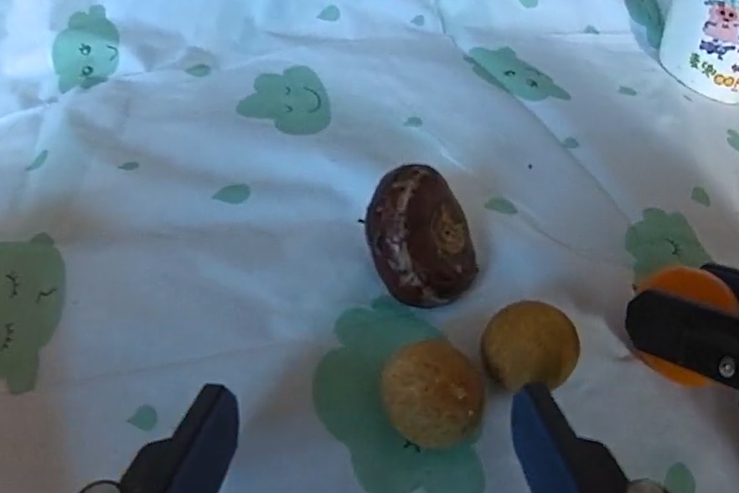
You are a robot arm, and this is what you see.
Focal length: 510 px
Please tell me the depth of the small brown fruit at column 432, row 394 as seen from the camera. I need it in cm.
11.7 cm

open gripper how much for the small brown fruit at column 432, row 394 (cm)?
2.7 cm

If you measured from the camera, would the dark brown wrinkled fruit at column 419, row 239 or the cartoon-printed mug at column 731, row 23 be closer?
the dark brown wrinkled fruit

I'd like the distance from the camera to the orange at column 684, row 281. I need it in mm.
137 mm

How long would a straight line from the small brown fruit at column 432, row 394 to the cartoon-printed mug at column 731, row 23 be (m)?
0.309 m

